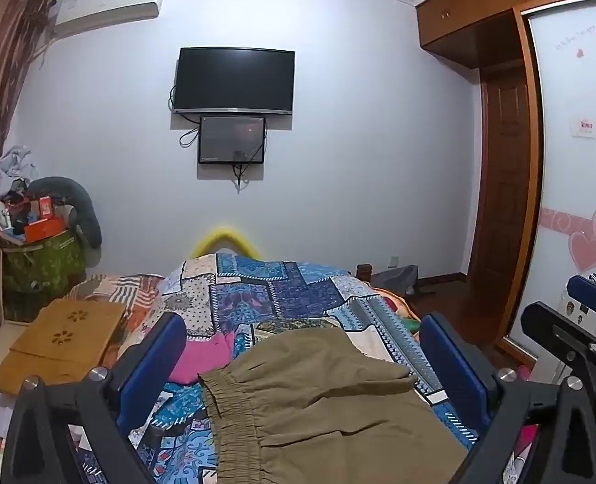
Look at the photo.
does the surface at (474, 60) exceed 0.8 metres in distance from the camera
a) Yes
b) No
a) Yes

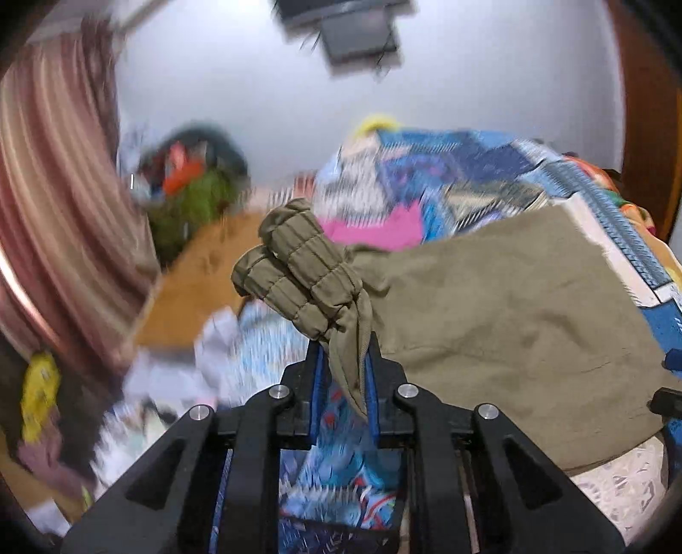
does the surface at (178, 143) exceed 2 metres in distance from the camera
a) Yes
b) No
b) No

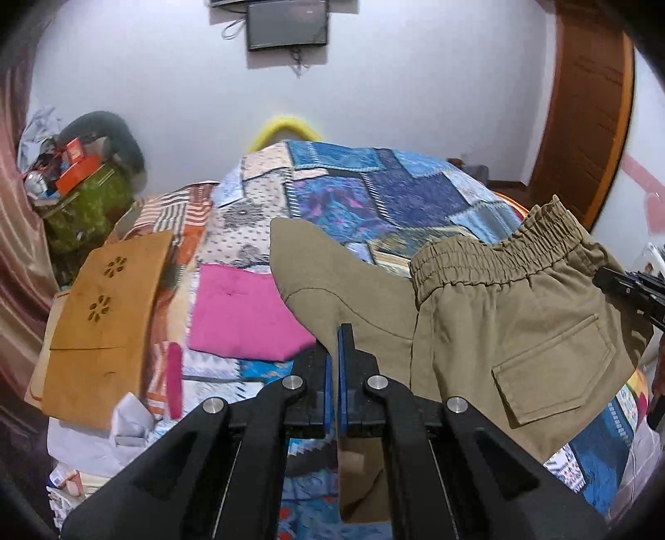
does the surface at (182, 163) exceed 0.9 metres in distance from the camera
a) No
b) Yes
b) Yes

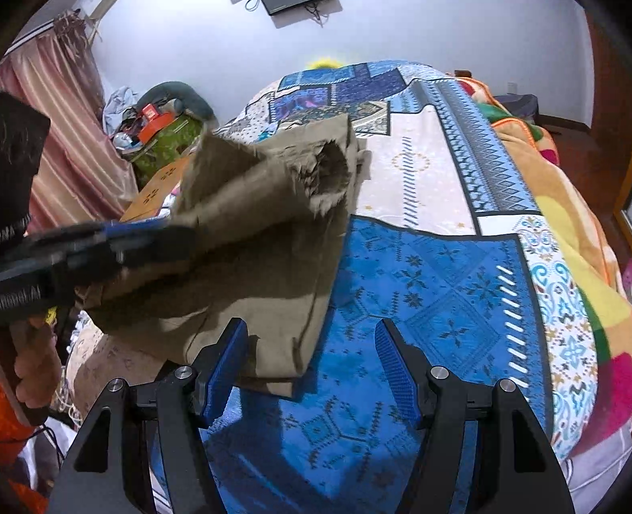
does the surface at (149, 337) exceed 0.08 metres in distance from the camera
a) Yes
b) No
a) Yes

